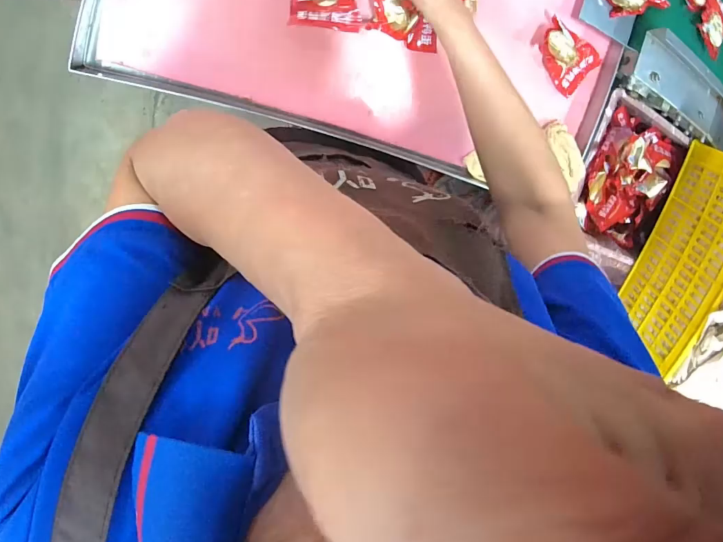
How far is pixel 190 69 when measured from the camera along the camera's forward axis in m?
0.523

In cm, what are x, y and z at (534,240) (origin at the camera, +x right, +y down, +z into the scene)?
(15.1, -2.4, 34.8)

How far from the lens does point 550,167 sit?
0.355 metres

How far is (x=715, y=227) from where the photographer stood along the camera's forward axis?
0.589 m

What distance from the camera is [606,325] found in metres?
0.237

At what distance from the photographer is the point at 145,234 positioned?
204 mm

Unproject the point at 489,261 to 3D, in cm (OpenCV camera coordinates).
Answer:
(7.5, -0.5, 24.2)

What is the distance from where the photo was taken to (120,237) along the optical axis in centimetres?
20.5

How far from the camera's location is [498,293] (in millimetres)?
223

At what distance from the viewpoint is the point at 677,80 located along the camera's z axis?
512 millimetres

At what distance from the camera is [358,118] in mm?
592

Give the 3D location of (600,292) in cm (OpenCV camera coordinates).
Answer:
(17.2, 1.9, 27.1)
